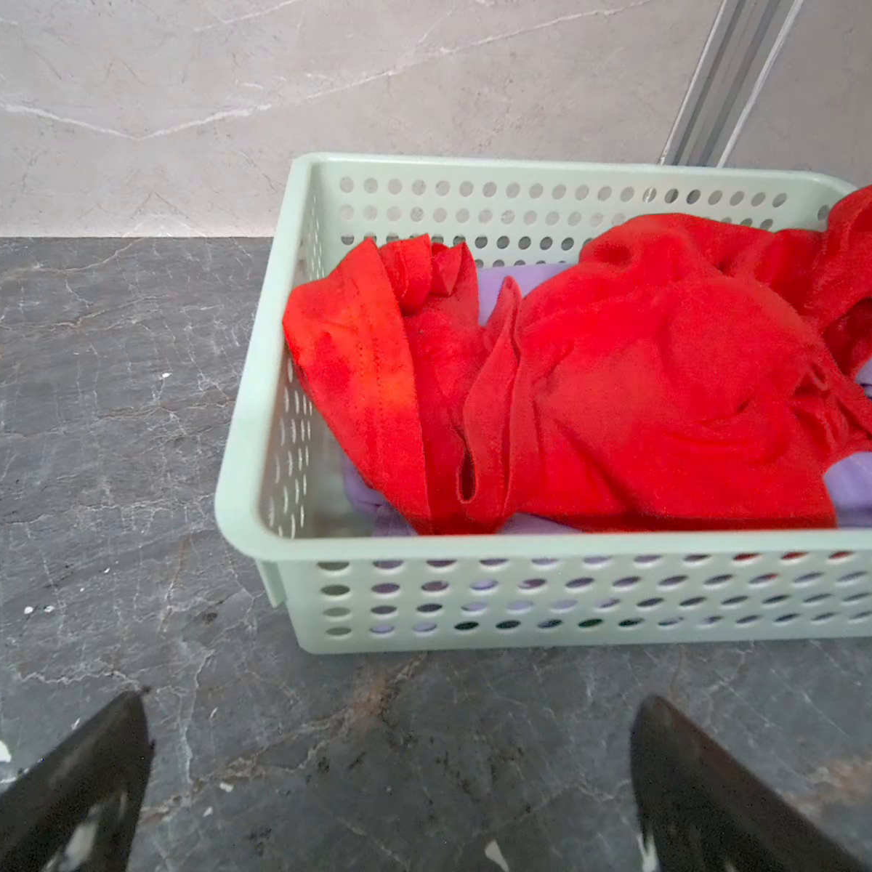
How far would my fingertips travel in a straight line to get to the red cloth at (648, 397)?
Answer: 15.4 centimetres
How far would my fingertips travel in a straight line to get to the basket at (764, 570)?
Answer: 11.4 centimetres
